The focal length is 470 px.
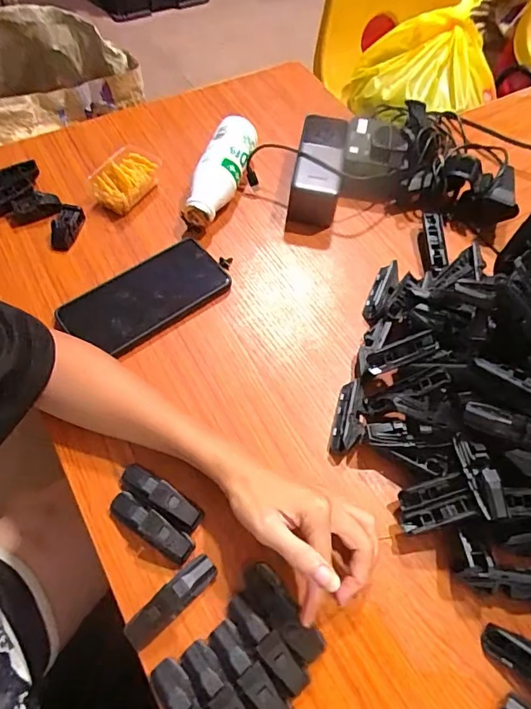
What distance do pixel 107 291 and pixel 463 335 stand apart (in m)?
0.350

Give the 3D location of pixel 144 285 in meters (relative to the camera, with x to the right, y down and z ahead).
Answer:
(-0.123, -0.070, 0.481)

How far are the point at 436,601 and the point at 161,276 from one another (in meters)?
0.380

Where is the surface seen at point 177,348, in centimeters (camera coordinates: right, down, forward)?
(-8.6, -0.6, 46.2)

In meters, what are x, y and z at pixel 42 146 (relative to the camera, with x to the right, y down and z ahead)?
(-0.278, -0.259, 0.590)

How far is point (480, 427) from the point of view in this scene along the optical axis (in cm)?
37.0

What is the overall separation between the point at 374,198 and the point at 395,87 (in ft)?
1.616

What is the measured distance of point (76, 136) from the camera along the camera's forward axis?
1.991 feet

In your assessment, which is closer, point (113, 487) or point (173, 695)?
point (173, 695)

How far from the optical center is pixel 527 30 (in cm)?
109.8

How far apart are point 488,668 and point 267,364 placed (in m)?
0.294

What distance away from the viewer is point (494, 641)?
0.347 m

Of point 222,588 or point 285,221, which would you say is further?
point 285,221

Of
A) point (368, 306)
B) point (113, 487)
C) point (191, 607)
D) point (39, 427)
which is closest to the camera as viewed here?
point (191, 607)

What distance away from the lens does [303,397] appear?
1.448ft

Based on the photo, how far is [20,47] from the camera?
2.210 feet

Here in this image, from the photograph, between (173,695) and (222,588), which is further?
(222,588)

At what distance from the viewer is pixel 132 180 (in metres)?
0.537

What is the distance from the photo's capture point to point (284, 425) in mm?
426

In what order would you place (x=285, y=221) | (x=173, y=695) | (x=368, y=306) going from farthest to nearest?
(x=285, y=221), (x=368, y=306), (x=173, y=695)

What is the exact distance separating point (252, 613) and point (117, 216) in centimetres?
43.2

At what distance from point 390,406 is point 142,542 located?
0.233m

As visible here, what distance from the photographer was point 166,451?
1.268 ft
